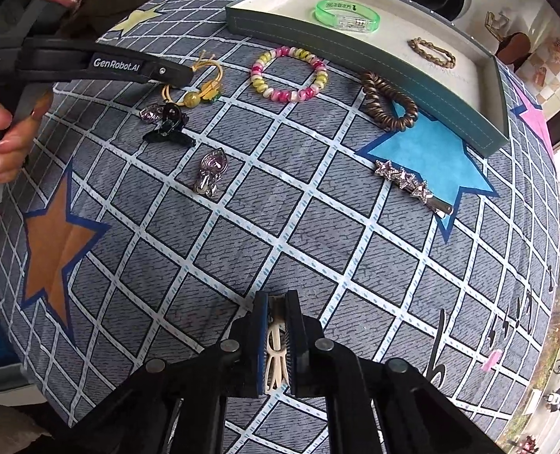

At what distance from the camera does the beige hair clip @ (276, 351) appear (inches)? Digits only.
4.7
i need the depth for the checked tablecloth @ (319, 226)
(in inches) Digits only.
5.6
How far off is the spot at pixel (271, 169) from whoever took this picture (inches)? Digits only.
5.9
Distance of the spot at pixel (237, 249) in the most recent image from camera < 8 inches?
yes
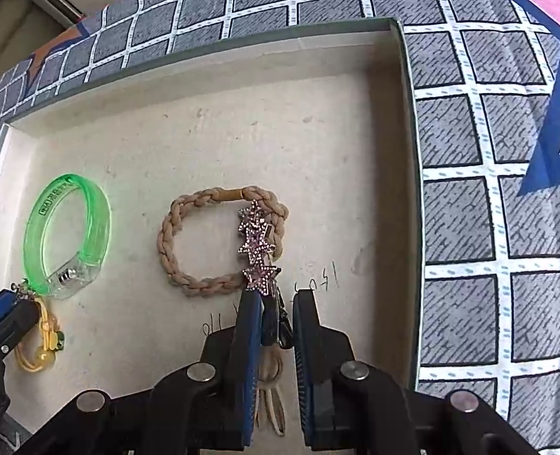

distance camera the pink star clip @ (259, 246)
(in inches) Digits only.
5.7
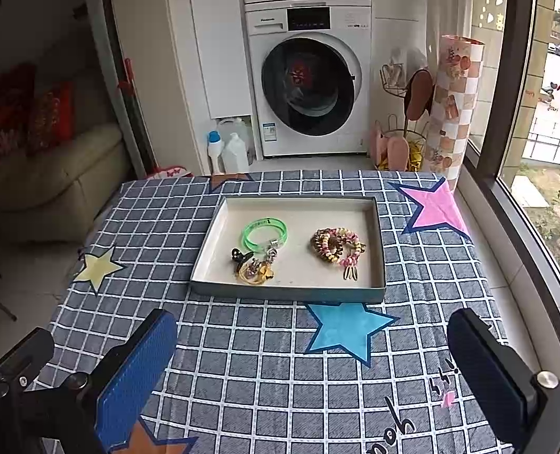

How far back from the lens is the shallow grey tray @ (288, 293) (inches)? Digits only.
17.9
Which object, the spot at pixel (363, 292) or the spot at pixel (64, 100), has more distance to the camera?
spot at pixel (64, 100)
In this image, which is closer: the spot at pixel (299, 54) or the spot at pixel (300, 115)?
spot at pixel (299, 54)
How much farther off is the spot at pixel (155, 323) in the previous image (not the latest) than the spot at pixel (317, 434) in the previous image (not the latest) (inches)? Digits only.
3.8
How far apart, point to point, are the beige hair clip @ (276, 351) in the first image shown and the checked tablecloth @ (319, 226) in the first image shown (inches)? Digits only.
3.0
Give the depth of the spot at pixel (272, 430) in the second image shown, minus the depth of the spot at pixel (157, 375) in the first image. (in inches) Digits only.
2.9
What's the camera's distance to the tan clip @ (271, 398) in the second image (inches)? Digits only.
5.2
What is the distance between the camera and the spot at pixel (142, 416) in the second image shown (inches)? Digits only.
2.6
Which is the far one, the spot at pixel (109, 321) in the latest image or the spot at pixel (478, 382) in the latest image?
spot at pixel (109, 321) in the latest image
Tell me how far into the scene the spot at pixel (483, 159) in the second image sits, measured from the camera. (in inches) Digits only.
5.1
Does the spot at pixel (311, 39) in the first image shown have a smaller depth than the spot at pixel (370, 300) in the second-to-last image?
no
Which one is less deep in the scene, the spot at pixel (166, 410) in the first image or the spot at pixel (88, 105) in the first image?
spot at pixel (166, 410) in the first image
